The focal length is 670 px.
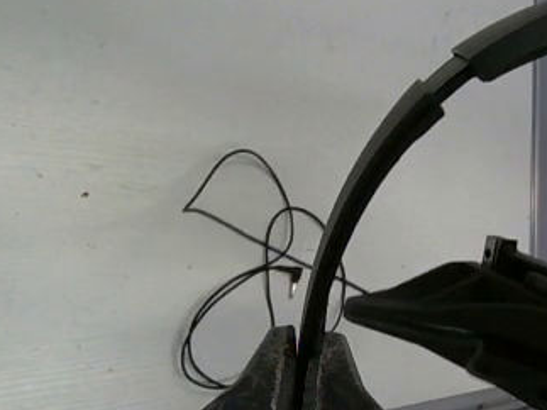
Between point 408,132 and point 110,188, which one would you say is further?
point 110,188

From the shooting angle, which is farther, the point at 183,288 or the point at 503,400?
the point at 503,400

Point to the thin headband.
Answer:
[392,161]

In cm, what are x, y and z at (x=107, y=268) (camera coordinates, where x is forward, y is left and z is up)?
(47.0, 11.4, -4.5)

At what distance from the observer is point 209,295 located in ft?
1.698

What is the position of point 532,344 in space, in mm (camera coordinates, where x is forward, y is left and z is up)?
(311, -127, -68)

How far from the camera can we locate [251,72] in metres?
0.551

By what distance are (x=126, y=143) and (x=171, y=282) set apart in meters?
0.105

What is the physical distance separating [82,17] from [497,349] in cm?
34.3

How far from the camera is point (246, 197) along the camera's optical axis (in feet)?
1.781

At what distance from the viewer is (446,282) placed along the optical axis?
0.360 metres

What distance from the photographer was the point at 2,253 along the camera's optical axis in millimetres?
430

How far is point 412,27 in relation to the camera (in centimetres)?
67.1

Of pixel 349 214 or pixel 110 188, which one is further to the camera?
pixel 110 188

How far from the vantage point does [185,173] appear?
51.0 cm

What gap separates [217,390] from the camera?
20.40 inches

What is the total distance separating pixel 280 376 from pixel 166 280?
397mm

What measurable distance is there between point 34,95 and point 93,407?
0.211 meters
